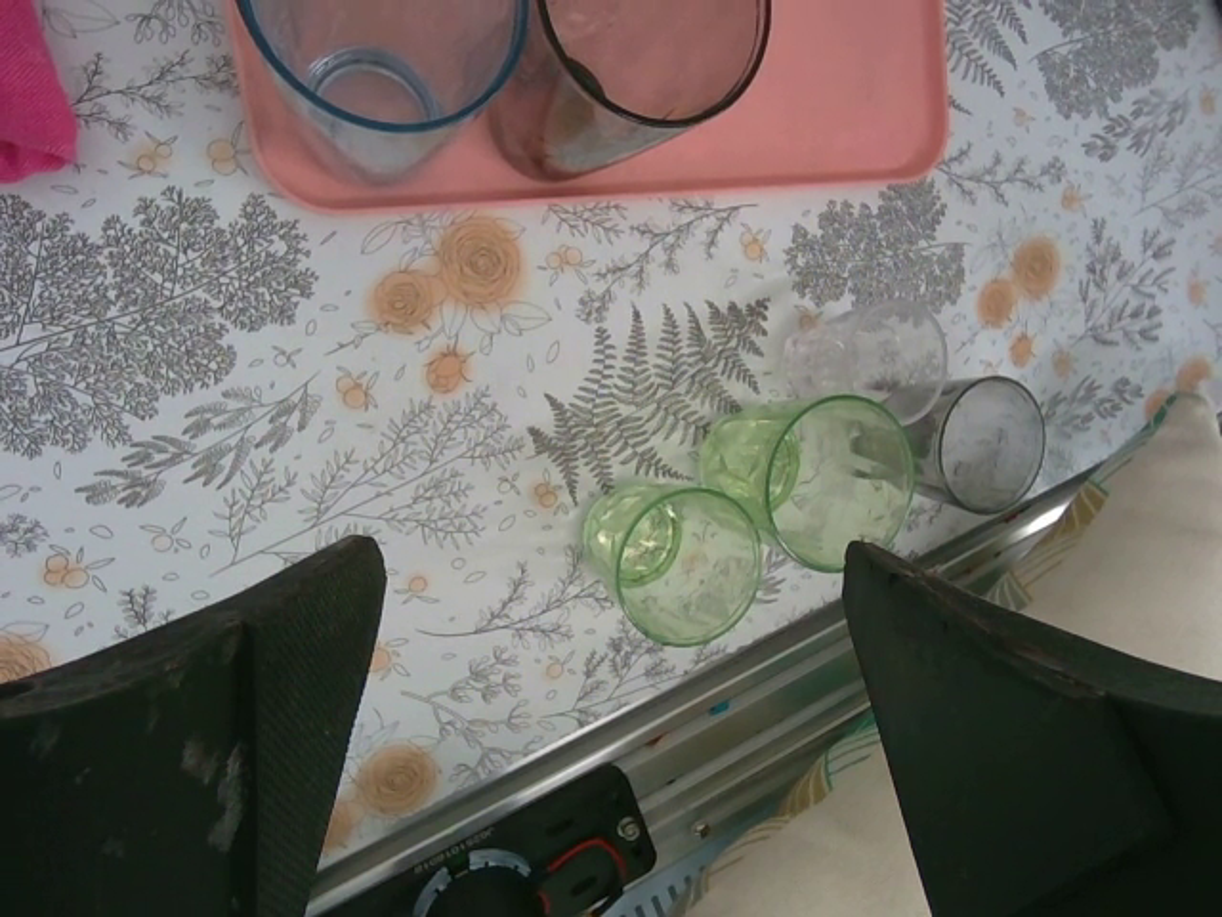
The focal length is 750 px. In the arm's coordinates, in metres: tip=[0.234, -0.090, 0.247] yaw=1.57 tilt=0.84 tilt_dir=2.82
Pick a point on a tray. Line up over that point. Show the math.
Tray: at (846, 96)
Where the gripper would land: (456, 461)
Gap right in the picture ≈ 0.223 m
Gap up in the picture ≈ 0.202 m
Picture right, in the arm's axes = (cos(yaw), sin(yaw)) = (cos(1.57), sin(1.57)) = (0.001, 1.000)
Picture up, in the arm's axes = (-sin(yaw), cos(yaw)) = (-1.000, 0.001)
Move = gap right × picture right + gap up × picture up = 0.223 × (0.001, 1.000) + 0.202 × (-1.000, 0.001) = (-0.202, 0.223) m
Goal = tip + move = (0.234, -0.090) + (-0.202, 0.223) = (0.032, 0.133) m
Length of the move = √((-0.202)² + 0.223²) = 0.301 m
Lined up before the move (within 0.02 m)? 0.301 ≥ 0.02, so no
